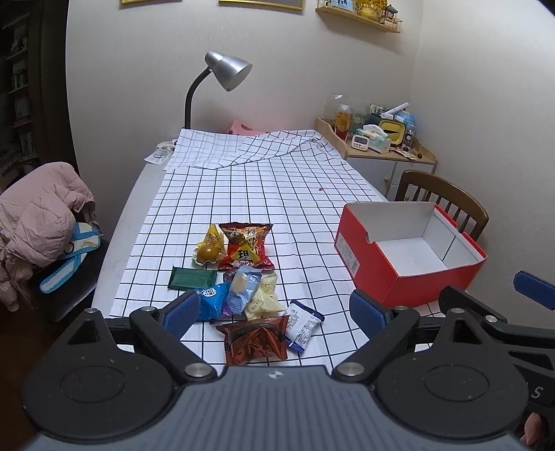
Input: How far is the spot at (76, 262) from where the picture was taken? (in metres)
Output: approx. 0.789 m
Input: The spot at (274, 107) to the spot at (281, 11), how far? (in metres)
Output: approx. 0.499 m
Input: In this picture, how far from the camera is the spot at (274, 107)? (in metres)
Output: approx. 1.166 m
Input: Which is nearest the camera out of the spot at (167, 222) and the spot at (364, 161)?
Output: the spot at (167, 222)
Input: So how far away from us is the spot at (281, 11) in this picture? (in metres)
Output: approx. 0.872 m
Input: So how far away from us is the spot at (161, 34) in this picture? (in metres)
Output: approx. 0.811 m
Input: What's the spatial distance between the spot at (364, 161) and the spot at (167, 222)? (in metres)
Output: approx. 0.859 m
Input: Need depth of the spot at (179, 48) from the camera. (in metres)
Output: approx. 0.879 m
